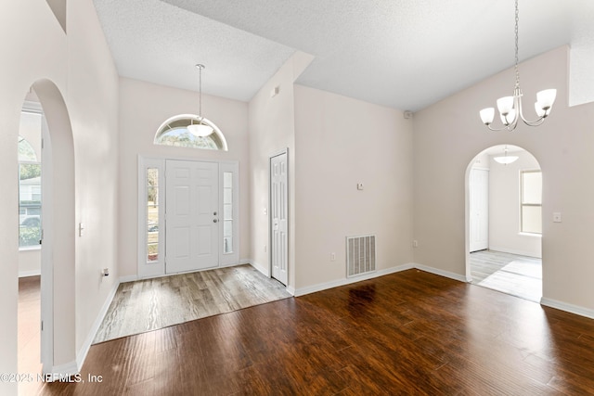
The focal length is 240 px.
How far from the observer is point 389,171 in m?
4.62

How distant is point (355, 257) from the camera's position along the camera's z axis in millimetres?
4176

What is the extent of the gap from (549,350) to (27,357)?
4.72 meters

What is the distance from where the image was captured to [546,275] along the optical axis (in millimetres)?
3221

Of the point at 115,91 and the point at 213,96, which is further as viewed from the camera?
the point at 213,96

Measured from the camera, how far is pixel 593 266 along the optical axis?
289cm

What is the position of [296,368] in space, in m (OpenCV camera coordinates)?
(0.00, 1.46, 2.09)

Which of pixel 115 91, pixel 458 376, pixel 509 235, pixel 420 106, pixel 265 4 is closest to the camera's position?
pixel 458 376

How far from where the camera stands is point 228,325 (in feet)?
9.19

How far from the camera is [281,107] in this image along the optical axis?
12.7 feet

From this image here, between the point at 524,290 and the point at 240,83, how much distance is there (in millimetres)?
5631

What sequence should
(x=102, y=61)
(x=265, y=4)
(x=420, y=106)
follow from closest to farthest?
(x=265, y=4), (x=102, y=61), (x=420, y=106)

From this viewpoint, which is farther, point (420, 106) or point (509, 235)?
point (509, 235)

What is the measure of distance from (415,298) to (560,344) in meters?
1.41

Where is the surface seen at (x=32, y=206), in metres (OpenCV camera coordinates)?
(-4.78, 0.15, 4.43)

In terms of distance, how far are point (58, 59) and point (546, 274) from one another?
18.2ft

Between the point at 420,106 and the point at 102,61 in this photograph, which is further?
the point at 420,106

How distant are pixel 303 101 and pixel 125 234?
12.1 ft

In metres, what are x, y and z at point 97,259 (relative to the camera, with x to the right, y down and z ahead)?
(-2.25, 0.69, 2.76)

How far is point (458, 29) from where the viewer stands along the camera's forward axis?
9.16 ft

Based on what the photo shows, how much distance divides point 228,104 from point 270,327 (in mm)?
4258

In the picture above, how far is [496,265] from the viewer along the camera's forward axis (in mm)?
4945

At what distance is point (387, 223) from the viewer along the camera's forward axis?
4.59 m
